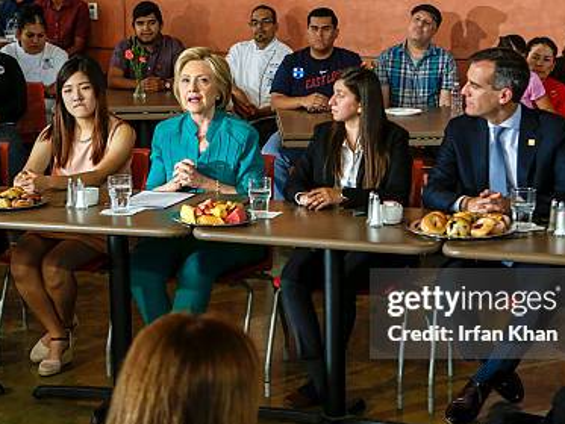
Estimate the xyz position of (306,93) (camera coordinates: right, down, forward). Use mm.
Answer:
(151, -742, 8303)

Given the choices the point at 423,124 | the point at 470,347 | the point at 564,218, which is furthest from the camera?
the point at 423,124

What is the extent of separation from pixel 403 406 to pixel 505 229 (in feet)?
3.49

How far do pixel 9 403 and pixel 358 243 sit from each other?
1.76 meters

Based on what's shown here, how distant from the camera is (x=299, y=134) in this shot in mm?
7023

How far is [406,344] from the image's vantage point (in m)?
5.74

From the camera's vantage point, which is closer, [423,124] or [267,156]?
[267,156]

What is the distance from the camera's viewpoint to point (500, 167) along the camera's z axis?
523 centimetres

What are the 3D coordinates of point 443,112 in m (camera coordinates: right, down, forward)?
(0.95, -0.59, 7.84)

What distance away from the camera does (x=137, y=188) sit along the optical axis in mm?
6037

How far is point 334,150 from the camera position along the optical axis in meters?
5.37

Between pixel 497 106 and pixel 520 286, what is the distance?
70 cm

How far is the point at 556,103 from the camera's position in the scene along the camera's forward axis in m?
7.49

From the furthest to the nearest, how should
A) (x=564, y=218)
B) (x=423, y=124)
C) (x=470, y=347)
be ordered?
(x=423, y=124)
(x=470, y=347)
(x=564, y=218)

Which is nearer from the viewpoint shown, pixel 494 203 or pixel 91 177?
pixel 494 203

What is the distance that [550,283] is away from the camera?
5.07 meters

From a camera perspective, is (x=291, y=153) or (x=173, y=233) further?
(x=291, y=153)

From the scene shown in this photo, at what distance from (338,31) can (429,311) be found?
398 cm

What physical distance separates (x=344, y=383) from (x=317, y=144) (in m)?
1.03

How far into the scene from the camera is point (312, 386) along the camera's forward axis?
5.26m

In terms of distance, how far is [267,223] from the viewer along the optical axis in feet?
15.7

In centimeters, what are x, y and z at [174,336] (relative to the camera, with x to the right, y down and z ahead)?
(-17, 20, 212)

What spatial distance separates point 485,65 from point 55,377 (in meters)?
2.23
